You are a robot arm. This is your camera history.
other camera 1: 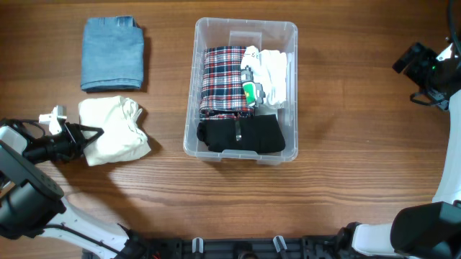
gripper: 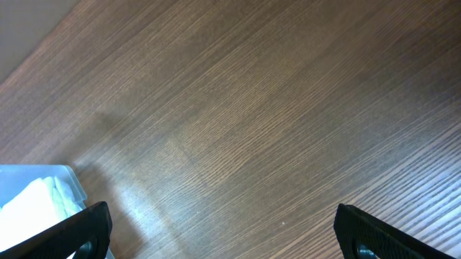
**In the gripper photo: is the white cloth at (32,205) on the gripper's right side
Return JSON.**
{"result": false}

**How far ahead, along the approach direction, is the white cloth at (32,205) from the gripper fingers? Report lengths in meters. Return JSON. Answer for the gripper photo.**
{"result_m": 0.173}

